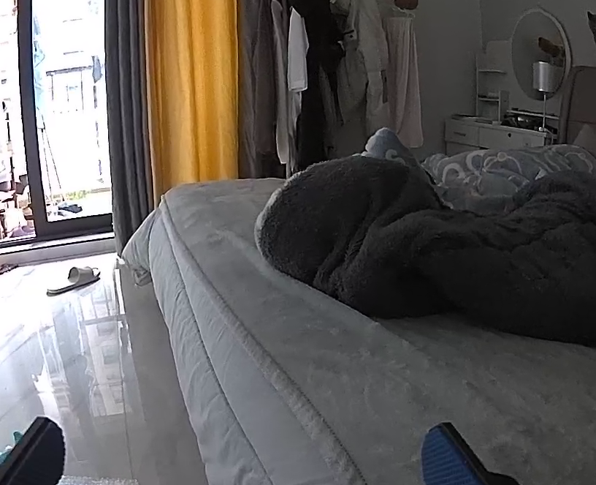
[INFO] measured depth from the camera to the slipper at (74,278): 173 cm
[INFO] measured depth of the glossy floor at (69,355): 120 cm
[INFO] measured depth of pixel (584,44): 192 cm
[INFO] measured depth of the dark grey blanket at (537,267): 52 cm
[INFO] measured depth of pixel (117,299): 159 cm
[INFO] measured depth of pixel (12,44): 184 cm
